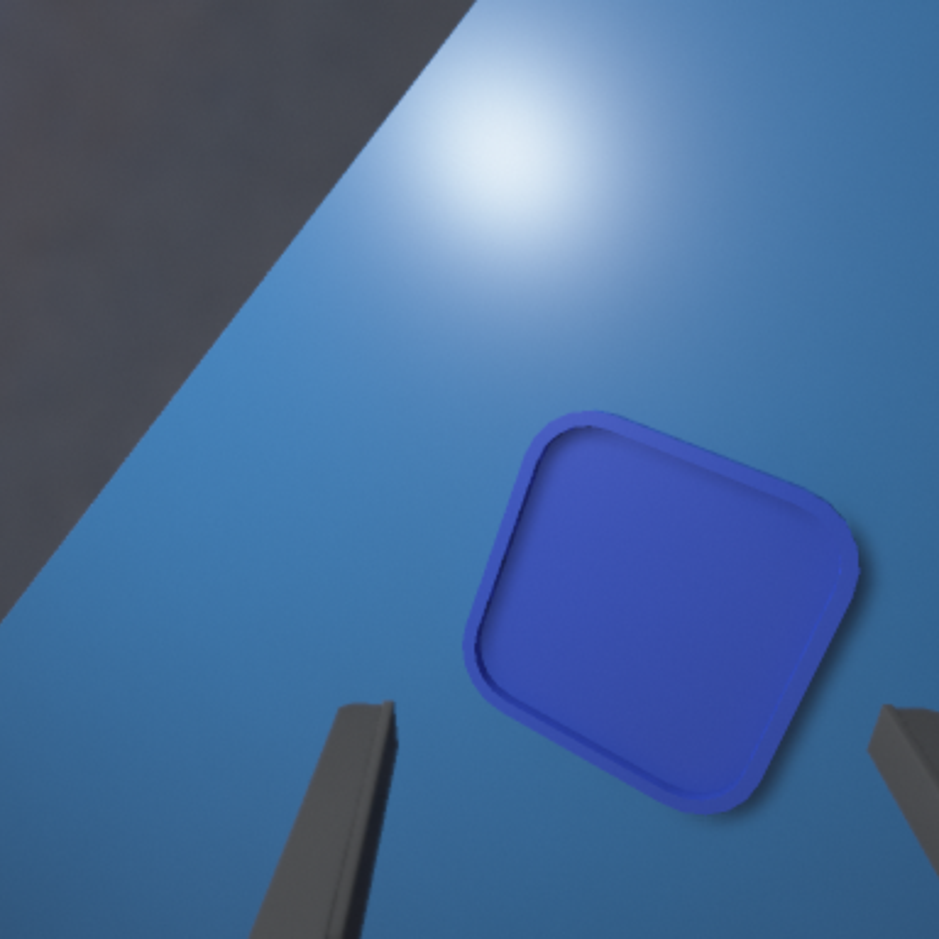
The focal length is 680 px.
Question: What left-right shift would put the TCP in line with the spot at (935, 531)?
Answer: right 16.1 cm

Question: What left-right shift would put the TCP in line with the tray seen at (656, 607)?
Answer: right 5.1 cm

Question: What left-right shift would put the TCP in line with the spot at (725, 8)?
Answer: right 7.3 cm

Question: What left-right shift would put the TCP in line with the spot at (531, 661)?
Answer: left 1.1 cm

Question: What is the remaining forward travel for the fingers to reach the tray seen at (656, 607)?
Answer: about 19.7 cm

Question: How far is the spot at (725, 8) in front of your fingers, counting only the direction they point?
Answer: about 28.2 cm

